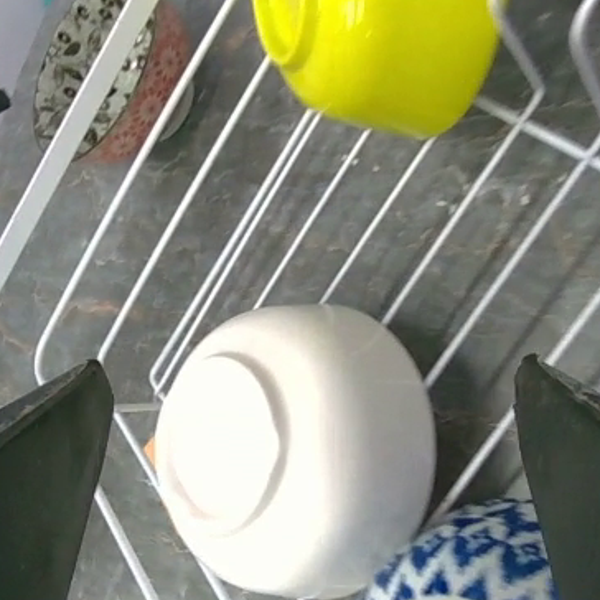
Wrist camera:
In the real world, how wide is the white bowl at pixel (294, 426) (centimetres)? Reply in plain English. The estimated width of the white bowl at pixel (294, 426) is 10cm.
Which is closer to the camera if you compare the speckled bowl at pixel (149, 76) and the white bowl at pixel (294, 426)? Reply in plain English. Between the speckled bowl at pixel (149, 76) and the white bowl at pixel (294, 426), the one closer to the camera is the white bowl.
